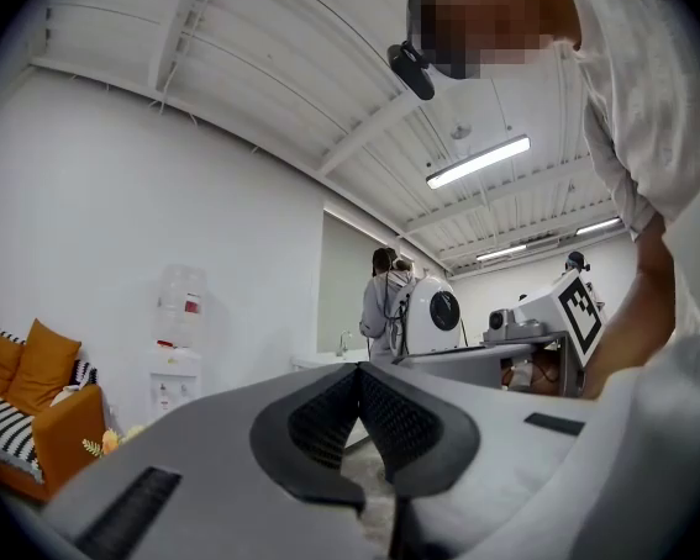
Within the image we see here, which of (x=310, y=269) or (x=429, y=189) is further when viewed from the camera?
(x=429, y=189)

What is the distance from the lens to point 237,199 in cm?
144.8

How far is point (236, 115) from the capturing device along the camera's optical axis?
1.292m

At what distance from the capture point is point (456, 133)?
1226 mm

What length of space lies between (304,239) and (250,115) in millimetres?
1483

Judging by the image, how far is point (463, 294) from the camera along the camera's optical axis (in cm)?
482.6

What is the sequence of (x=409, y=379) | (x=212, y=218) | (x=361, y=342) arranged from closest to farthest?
(x=409, y=379)
(x=212, y=218)
(x=361, y=342)

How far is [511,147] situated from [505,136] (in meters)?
0.505

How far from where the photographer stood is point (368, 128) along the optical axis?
1.456 m

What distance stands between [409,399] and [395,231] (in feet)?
10.932

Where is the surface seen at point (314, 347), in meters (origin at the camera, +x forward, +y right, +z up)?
(1.726, -0.343, -0.647)

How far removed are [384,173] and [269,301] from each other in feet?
6.927

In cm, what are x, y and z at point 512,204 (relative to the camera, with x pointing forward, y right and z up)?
(254.7, 297.3, 134.5)

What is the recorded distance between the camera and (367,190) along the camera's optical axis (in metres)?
2.569

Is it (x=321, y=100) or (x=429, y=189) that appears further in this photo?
(x=429, y=189)

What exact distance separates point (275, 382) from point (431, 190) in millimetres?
3073

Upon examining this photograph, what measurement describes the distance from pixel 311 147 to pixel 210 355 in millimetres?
2269

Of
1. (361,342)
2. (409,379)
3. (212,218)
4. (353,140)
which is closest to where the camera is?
(409,379)

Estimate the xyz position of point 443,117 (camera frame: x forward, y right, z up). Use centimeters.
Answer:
(139.9, 97.5, 168.5)

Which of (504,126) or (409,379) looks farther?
(504,126)

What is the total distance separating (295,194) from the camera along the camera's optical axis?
1942 mm

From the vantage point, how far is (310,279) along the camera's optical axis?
1884mm

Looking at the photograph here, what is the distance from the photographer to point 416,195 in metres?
2.622
